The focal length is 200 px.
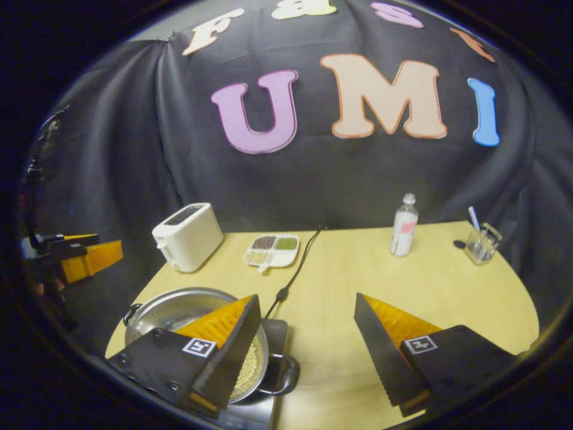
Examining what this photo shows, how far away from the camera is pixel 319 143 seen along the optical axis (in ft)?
1.741

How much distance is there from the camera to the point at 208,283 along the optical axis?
0.497 metres

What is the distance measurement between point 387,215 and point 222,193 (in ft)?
1.982

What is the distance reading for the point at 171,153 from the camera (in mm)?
598

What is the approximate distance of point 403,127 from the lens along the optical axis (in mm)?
435

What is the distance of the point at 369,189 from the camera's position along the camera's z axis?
0.579 metres

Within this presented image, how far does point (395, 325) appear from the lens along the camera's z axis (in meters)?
0.082

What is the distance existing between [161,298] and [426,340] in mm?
431

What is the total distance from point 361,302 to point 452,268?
46.6cm

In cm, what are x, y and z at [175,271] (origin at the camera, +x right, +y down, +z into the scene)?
(-38.6, 21.2, 55.6)

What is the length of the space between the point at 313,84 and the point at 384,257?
60.4cm

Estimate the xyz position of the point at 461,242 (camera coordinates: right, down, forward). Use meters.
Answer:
(0.575, 0.100, 0.439)

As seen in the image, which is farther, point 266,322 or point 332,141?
point 332,141

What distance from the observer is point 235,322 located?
10.2cm

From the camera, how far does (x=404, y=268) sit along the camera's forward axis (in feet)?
1.408

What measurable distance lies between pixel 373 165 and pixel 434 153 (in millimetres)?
220

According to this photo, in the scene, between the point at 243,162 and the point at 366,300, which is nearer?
the point at 366,300

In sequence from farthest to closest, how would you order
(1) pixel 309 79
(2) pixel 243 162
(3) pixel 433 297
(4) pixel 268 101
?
(2) pixel 243 162 > (4) pixel 268 101 > (1) pixel 309 79 > (3) pixel 433 297

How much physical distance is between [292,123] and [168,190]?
563 mm

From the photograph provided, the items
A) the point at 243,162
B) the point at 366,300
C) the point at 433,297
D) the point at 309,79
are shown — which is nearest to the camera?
the point at 366,300

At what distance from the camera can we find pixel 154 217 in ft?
2.391

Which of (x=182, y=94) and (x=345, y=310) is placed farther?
(x=182, y=94)

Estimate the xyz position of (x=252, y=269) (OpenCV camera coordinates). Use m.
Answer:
(-0.101, 0.179, 0.539)
